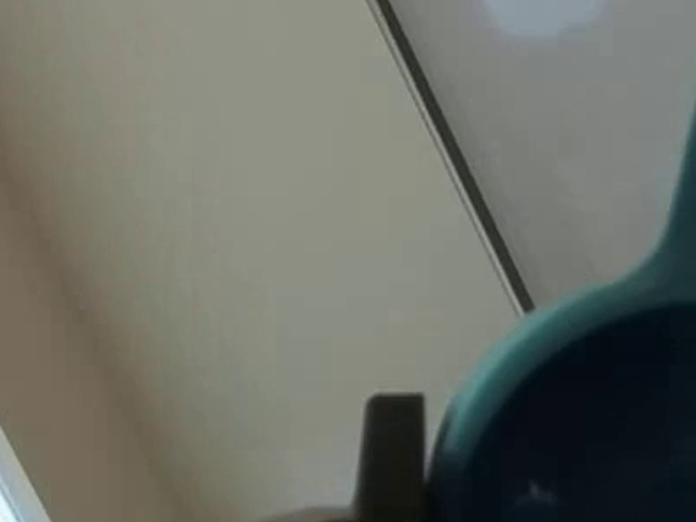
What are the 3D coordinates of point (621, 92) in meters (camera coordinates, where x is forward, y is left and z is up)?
(1.794, -0.383, 0.236)

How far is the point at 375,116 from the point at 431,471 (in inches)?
68.32

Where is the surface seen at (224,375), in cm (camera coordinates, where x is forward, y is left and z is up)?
(203.0, 19.2, -18.0)

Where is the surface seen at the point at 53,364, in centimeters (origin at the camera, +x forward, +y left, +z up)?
(192.4, 43.1, -15.4)

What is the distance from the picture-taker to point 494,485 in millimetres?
158

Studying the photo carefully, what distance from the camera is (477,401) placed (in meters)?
0.154

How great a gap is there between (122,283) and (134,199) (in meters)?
0.138

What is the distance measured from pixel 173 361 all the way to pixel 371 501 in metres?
1.933

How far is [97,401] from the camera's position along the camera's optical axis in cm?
199.5

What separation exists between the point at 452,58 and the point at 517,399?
1.729 meters

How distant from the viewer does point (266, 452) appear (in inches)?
80.47

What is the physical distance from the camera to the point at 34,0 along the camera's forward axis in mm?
1940

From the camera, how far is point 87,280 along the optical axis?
2038 millimetres

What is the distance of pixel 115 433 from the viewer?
2004 mm

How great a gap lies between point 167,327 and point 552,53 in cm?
72.7

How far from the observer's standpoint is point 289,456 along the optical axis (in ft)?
6.684

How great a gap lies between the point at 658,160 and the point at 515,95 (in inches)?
8.74

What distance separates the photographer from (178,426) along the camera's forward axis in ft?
6.786
